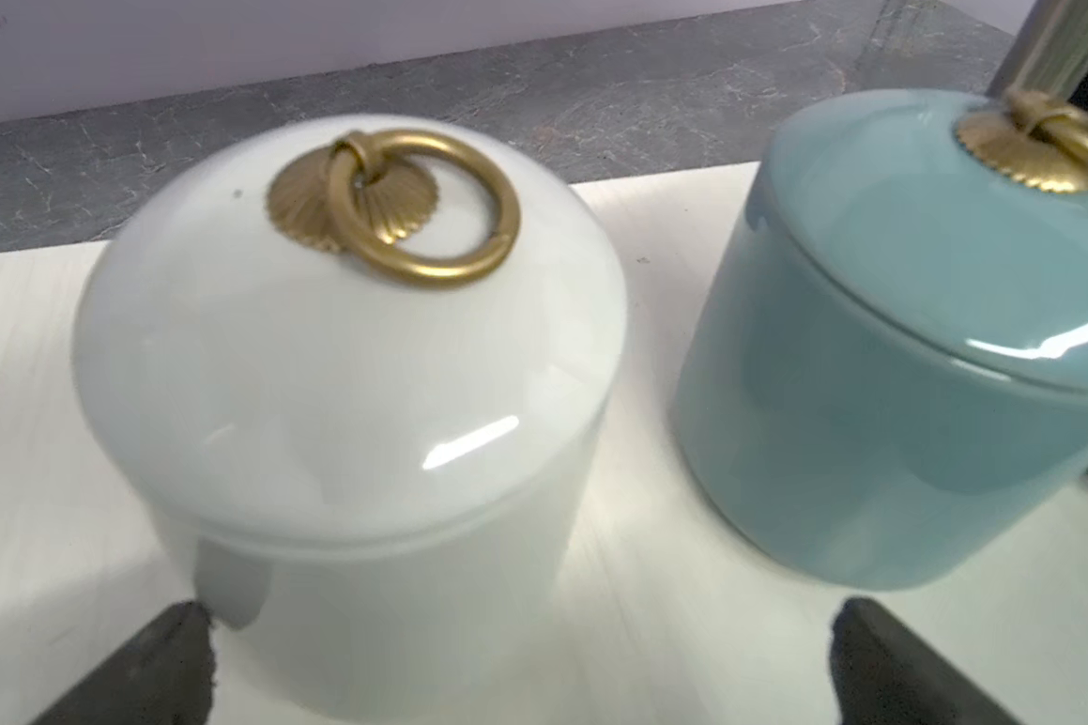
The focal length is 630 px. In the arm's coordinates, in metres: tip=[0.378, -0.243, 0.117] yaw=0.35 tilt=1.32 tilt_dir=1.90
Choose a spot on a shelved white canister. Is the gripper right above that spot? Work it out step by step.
Shelved white canister: pixel (351, 407)
Where the gripper would land: (509, 636)
Error right in the image ~ -0.020 m
Error up in the image ~ 0.003 m
Image right, in the arm's axes = (cos(yaw), sin(yaw)) = (cos(0.35), sin(0.35)) = (0.939, 0.343)
Image up, in the arm's axes = (-sin(yaw), cos(yaw)) = (-0.343, 0.939)
Move = error right * image right + error up * image up = -0.020 * (0.939, 0.343) + 0.003 * (-0.343, 0.939) = (-0.020, -0.004) m
New position = tip + move = (0.378, -0.243) + (-0.020, -0.004) = (0.358, -0.247) m
Distance to move = sqrt((-0.020)**2 + (-0.004)**2) = 0.02040 m
Lined up (within 0.02 m)? 0.02040 >= 0.02, so no
